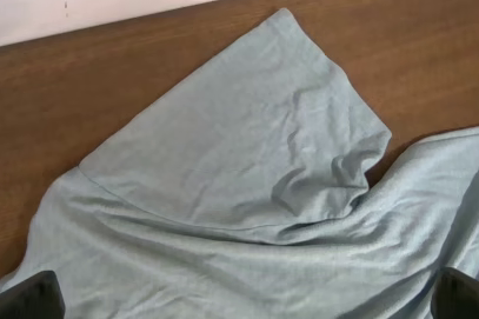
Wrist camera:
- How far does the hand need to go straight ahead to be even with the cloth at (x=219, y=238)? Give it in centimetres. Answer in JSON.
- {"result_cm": 17.4}
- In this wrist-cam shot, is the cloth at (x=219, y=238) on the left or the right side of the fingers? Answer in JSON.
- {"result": "left"}
